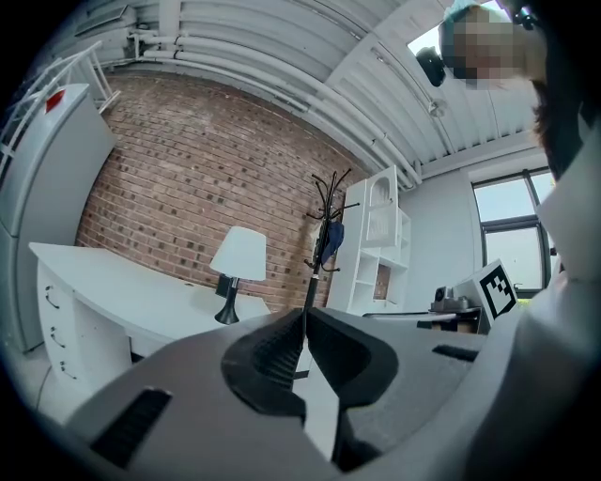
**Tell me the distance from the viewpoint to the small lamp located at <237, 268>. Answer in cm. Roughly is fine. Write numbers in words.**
forty-two centimetres

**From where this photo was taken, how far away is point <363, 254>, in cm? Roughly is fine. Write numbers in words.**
one hundred eleven centimetres

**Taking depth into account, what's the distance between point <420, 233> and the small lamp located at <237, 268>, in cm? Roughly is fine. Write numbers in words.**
two hundred eight centimetres

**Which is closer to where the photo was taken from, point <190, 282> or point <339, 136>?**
point <190, 282>

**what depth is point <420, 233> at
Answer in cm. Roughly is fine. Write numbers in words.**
one hundred fifty-four centimetres

